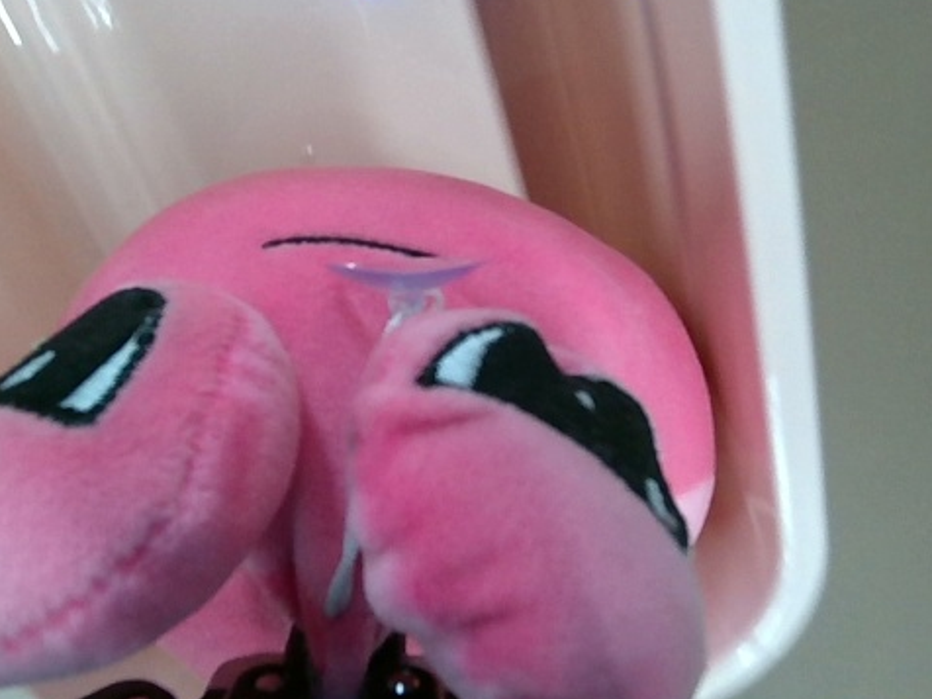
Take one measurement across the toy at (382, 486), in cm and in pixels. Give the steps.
Real size ≈ 9.3 cm
Opposite edges: (3, 377), (693, 577)
Size in pixels = √((693 − 3)² + (577 − 377)²) = 718 px
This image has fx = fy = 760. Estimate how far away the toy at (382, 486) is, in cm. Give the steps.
Depth = focal length × real size / size in pixels = 760 × 9.3 / 718 = 9.8 cm
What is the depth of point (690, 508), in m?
0.172
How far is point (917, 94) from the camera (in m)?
0.278
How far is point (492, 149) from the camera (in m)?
0.279
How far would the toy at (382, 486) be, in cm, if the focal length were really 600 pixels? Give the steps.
Depth = focal length × real size / size in pixels = 600 × 9.3 / 718 = 7.8 cm
